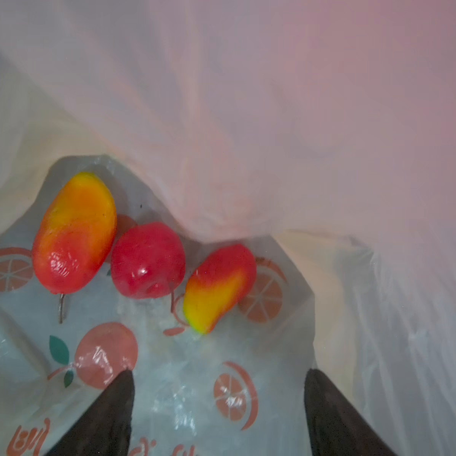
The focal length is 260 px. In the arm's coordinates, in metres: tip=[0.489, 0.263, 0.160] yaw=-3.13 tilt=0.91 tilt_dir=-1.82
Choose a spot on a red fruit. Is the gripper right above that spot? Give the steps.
Red fruit: pixel (148, 261)
Where the gripper would land: (166, 361)
Error right in the image: about -0.027 m
Error up in the image: about 0.068 m
Image right, in the arm's axes = (cos(yaw), sin(yaw)) = (cos(-3.13), sin(-3.13)) = (-1.000, -0.012)
Image up, in the arm's axes = (-sin(yaw), cos(yaw)) = (0.012, -1.000)
Move = error right * image right + error up * image up = -0.027 * (-1.000, -0.012) + 0.068 * (0.012, -1.000) = (0.028, -0.068) m
Target = tip + move = (0.489, 0.263) + (0.028, -0.068) = (0.517, 0.195) m
Distance to move = sqrt(0.028^2 + (-0.068)^2) = 0.074 m
Lined up (within 0.02 m)? 0.074 >= 0.02, so no
